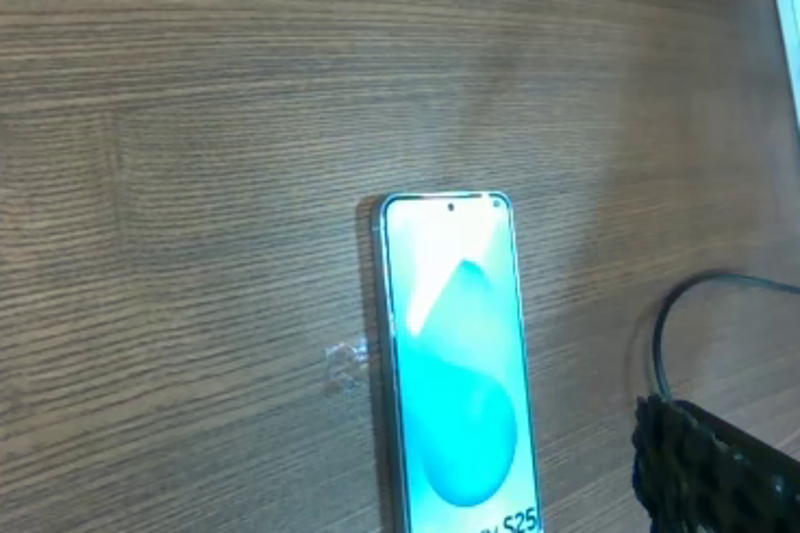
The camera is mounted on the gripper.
What lateral correction lines the TCP up with the phone located at (461, 449), in m? Return JSON. Use signs: + is left. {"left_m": -0.054}
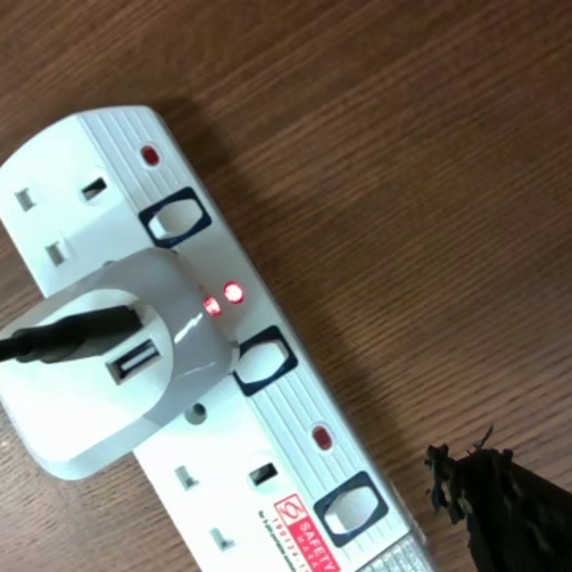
What lateral correction lines the TCP up with the white plug located at (91, 404), in m? Return JSON. Positive means left. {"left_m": 0.034}
